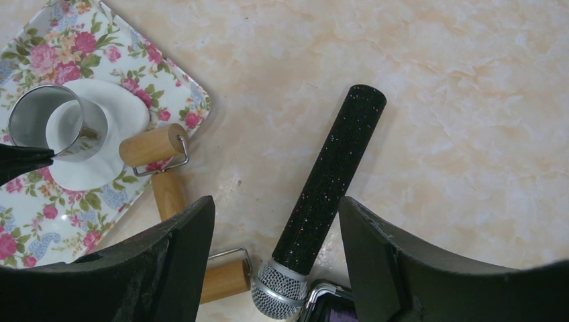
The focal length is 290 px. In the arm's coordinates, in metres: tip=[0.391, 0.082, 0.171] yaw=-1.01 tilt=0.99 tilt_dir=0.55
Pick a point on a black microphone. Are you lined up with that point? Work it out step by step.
Black microphone: at (279, 280)
Spot straight below the gripper: (278, 201)
Offset right in the picture ~ 0.001 m
Offset up in the picture ~ -0.068 m
Picture right, in the arm's axes = (cos(yaw), sin(yaw)) = (cos(-1.01), sin(-1.01)) = (0.532, -0.847)
Picture up, in the arm's axes = (-sin(yaw), cos(yaw)) = (0.847, 0.532)
Move = offset right * picture right + offset up * picture up = 0.001 * (0.532, -0.847) + (-0.068) * (0.847, 0.532) = (-0.057, -0.037) m
Target = tip + move = (0.391, 0.082) + (-0.057, -0.037) = (0.334, 0.045) m
Length of the move = sqrt((-0.057)**2 + (-0.037)**2) = 0.068 m
Lined up (within 0.02 m)? 0.068 >= 0.02, so no
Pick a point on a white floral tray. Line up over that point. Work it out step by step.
White floral tray: at (76, 43)
Spot straight below the gripper: (278, 201)
Offset right in the picture ~ -0.224 m
Offset up in the picture ~ 0.172 m
Picture right, in the arm's axes = (cos(yaw), sin(yaw)) = (cos(-1.01), sin(-1.01)) = (0.532, -0.847)
Picture up, in the arm's axes = (-sin(yaw), cos(yaw)) = (0.847, 0.532)
Move = offset right * picture right + offset up * picture up = -0.224 * (0.532, -0.847) + 0.172 * (0.847, 0.532) = (0.027, 0.281) m
Target = tip + move = (0.391, 0.082) + (0.027, 0.281) = (0.418, 0.363) m
Length of the move = sqrt(0.027**2 + 0.281**2) = 0.282 m
Already lined up (within 0.02 m)? 0.282 >= 0.02, so no
